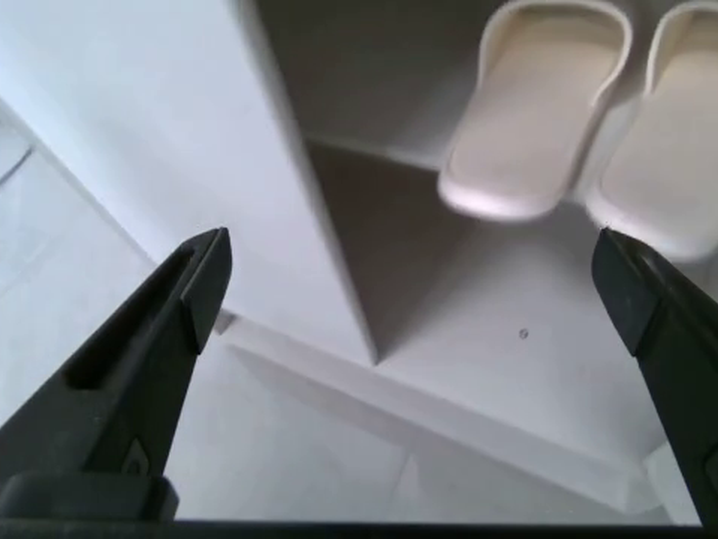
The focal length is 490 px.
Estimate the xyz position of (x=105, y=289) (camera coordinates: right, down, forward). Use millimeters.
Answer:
(-404, 32, 790)

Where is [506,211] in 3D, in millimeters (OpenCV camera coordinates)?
(78, -31, 258)

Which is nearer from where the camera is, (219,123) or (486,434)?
(219,123)

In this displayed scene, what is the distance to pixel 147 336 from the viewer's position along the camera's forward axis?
86 mm

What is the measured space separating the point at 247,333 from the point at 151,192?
1.086 feet

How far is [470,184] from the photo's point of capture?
266 millimetres

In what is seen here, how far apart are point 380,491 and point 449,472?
0.08m

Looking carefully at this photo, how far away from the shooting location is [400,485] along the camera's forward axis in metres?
0.56

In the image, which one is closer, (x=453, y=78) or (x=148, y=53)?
(x=148, y=53)

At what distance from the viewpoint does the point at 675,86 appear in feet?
0.88

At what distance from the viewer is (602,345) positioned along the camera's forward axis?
0.43m

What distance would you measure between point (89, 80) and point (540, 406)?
415 millimetres

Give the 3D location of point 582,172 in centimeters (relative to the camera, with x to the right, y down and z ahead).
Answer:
(12.1, -5.2, 25.9)

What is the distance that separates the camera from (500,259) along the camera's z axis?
1.650 feet

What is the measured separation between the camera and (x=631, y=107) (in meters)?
0.27

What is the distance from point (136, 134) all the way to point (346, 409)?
0.42 m

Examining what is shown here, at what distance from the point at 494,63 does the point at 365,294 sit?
0.893 feet

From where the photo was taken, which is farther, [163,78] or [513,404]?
[513,404]

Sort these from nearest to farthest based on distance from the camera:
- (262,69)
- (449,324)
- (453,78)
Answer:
(262,69) < (453,78) < (449,324)

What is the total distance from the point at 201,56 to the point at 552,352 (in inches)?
14.76

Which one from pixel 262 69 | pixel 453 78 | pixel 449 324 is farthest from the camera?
pixel 449 324

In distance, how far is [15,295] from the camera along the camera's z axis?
2.688ft

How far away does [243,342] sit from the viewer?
2.200 feet
